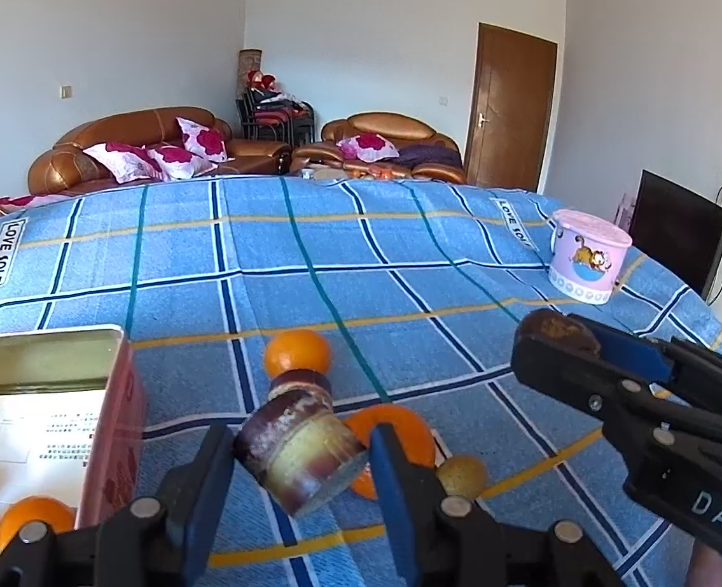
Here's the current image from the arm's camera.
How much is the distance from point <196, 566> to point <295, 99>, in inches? 176.8
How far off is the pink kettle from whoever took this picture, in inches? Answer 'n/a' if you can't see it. n/a
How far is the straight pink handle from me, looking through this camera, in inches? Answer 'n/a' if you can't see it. n/a
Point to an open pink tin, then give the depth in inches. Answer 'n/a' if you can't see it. <26, 339>, 6.1 inches
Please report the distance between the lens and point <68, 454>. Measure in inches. 5.7
